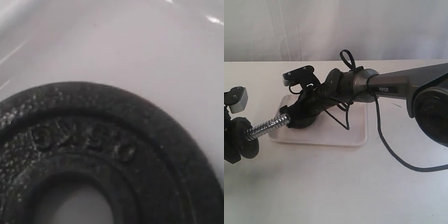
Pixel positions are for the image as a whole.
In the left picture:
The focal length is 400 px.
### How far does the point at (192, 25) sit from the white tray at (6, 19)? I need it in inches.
3.0in

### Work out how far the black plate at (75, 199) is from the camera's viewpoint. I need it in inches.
5.4in

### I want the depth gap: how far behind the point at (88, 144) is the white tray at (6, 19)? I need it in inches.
1.1in

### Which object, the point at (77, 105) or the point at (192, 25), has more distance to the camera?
the point at (192, 25)

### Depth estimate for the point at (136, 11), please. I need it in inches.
6.6in

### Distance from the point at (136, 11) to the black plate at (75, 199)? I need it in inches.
3.1in

